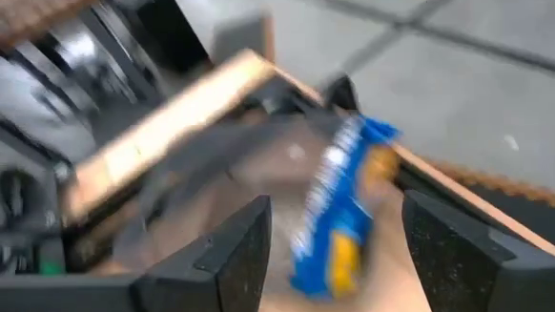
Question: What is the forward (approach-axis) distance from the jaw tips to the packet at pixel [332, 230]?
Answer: About 45 millimeters.

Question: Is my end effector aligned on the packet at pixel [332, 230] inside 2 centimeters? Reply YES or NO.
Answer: NO.

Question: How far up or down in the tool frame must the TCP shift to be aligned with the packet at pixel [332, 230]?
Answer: Down 37 millimeters.

